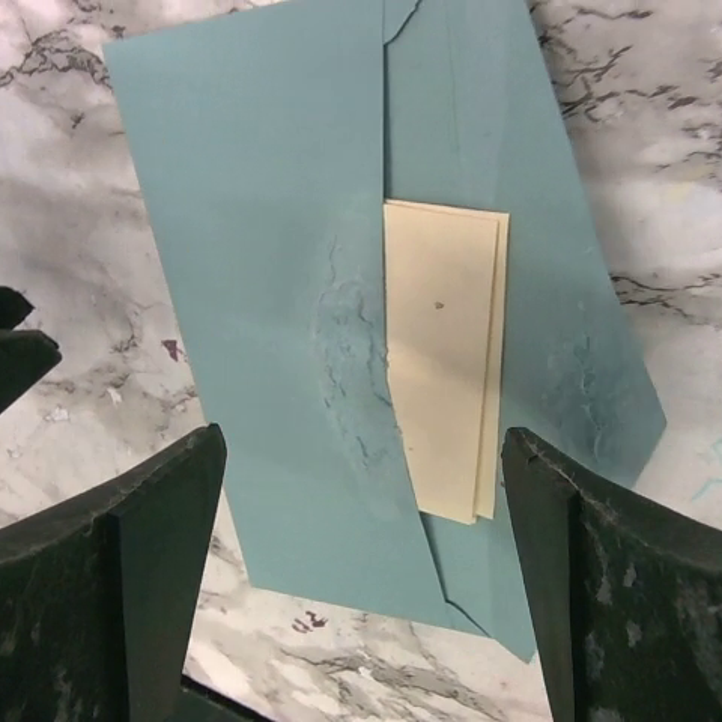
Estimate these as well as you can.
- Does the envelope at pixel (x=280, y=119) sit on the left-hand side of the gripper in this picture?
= Yes
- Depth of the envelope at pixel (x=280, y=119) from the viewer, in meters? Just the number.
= 0.174
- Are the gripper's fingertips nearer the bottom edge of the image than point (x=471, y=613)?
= No
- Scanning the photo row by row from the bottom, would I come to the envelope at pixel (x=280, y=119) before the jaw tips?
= No
